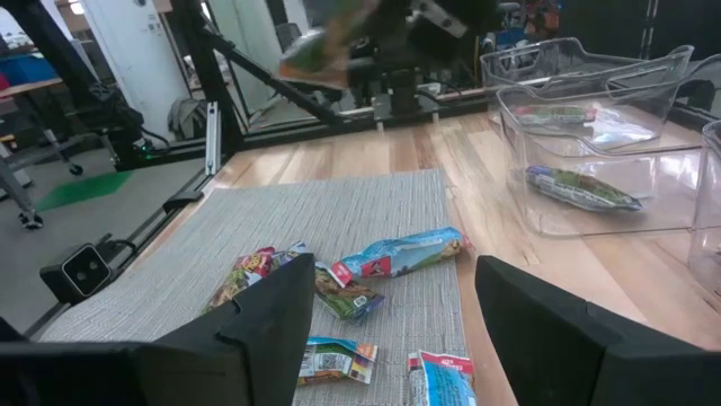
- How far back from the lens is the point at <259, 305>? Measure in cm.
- Somewhere near 7.1 centimetres.
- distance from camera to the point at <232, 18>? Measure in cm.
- Roughly 407.8 centimetres.
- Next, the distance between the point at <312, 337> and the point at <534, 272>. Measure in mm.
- About 192 millimetres.
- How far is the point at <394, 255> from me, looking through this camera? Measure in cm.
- Roughly 32.5 centimetres.
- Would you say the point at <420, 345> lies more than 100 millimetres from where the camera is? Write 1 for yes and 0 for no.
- 1
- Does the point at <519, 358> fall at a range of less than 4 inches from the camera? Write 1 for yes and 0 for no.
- 1
